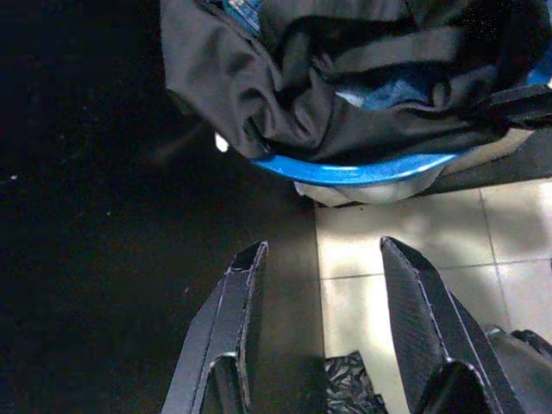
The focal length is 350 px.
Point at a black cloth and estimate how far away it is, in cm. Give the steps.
Position in the image: (263, 90)
Edge pixels: (166, 81), (519, 81)
Span in the image = 519 - 166 = 353 px
Actual span ~ 24.3 cm
Distance from the camera = focal length * actual span / span in the image = 350 * 24.3 / 353 = 24.1 cm
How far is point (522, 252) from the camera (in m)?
0.660
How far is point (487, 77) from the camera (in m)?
0.212
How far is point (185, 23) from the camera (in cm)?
27.8
